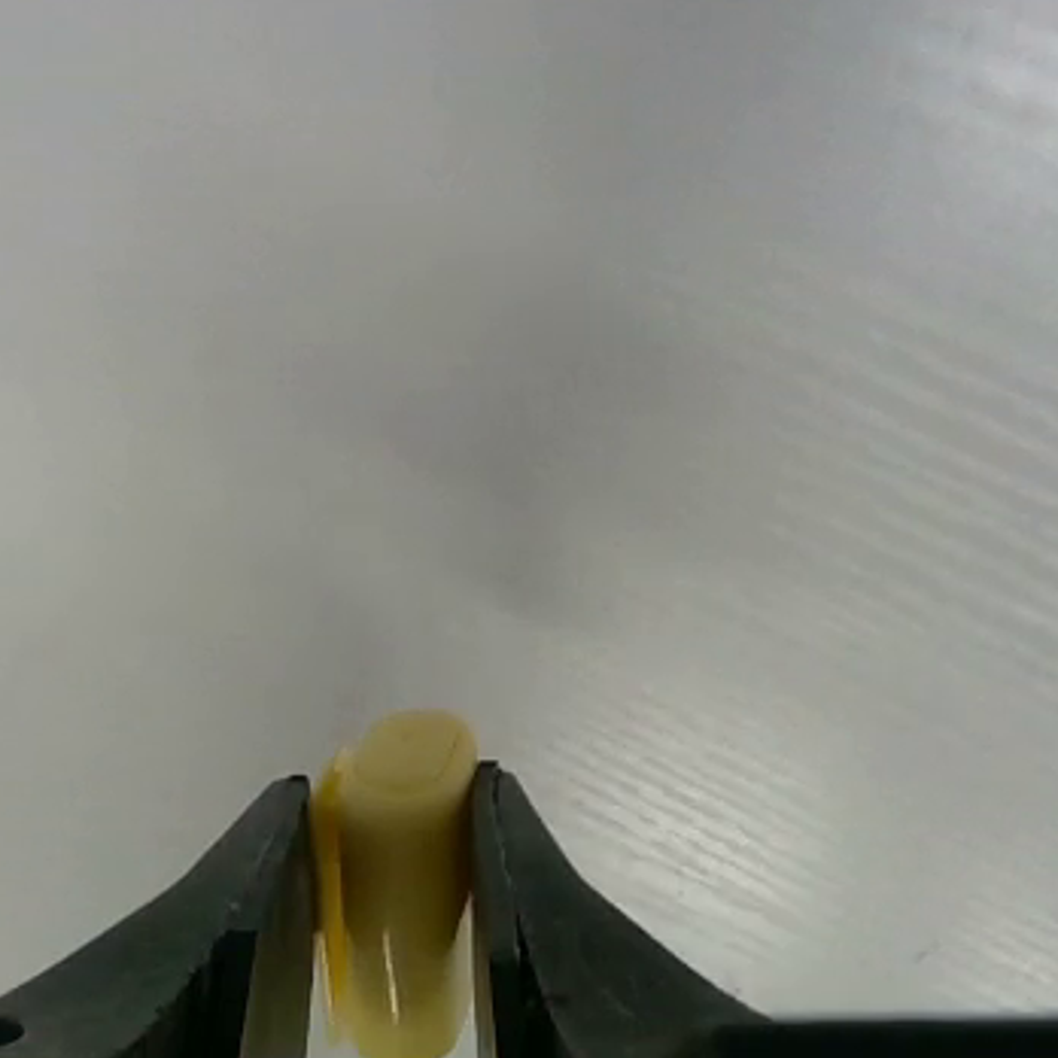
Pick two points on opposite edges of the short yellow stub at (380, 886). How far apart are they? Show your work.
Real size ≈ 1.3 cm
Opposite edges: (316, 884), (468, 891)
Size in pixels = √((468 - 316)² + (891 - 884)²) = 152 px
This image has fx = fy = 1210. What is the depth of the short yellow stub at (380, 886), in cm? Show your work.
Distance from the camera = focal length · real size / size in pixels = 1210 · 1.3 / 152 = 10.3 cm
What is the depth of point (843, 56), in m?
0.169
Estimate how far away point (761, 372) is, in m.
0.185
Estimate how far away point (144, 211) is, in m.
0.205
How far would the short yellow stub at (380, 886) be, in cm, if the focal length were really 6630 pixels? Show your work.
Distance from the camera = focal length · real size / size in pixels = 6630 · 1.3 / 152 = 56.7 cm
